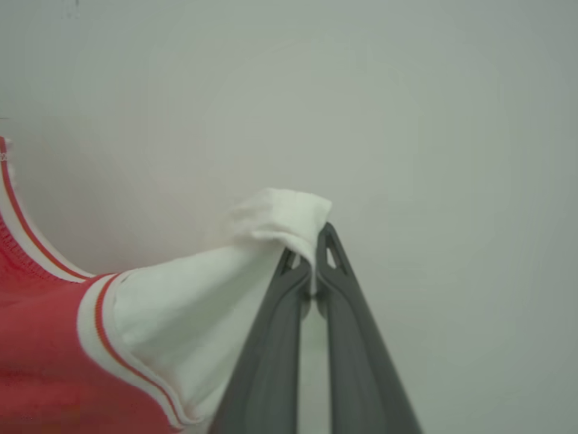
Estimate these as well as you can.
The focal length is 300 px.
Roughly how far is point (391, 100) from point (394, 18) in the actual scene? Give it in cm. Leave out the unit. -> 6.8
If you stretched a string from point (517, 101) straight to point (475, 132), how long would it be? Give it in cm. Leave out the unit. -> 4.3
Give the depth of point (394, 18) relative to the camera. Give it in cm. Leave out the unit. -> 23.9
Given 13 centimeters, is point (391, 100) nearer the camera than that? True or false? -> false
Work out how far point (475, 132) is from the camera's viewpoint. Give it in cm. Leave out the unit. -> 24.6
Can you tell how far point (517, 101) is from the camera? Give it in cm. Leave out the unit. -> 23.5
